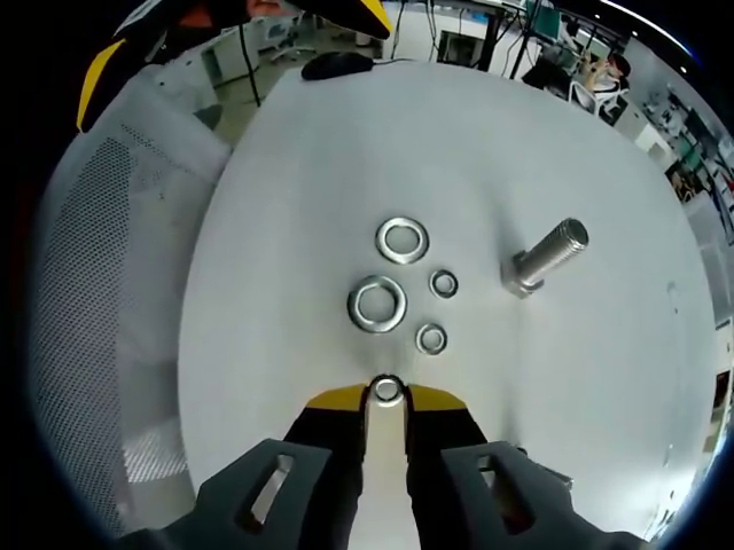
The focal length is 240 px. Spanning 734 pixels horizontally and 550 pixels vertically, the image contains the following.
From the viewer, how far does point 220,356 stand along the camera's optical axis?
132 mm

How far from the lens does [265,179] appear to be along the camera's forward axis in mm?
186

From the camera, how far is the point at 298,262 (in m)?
0.156

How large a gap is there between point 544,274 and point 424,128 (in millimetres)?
182

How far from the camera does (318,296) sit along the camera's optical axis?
0.148 meters

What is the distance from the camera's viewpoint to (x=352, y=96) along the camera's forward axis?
9.35 inches

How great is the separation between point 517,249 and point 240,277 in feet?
0.667

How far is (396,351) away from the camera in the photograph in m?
0.136

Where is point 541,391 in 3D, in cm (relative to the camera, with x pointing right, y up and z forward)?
(11.0, -7.5, 12.4)

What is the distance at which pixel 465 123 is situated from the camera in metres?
0.219

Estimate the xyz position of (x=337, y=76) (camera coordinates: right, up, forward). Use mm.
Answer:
(-60, 306, 266)

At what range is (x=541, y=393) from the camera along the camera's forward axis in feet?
0.404

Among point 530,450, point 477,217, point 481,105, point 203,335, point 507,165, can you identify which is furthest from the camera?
point 481,105

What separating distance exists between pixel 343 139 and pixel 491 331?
0.206 m

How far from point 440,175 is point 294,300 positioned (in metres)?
0.150

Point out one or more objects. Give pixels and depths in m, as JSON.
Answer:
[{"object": "large upright bolt", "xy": [549, 256], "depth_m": 0.108}, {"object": "small washer", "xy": [389, 391], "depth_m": 0.122}]

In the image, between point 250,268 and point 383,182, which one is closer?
point 250,268

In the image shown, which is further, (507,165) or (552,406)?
(507,165)
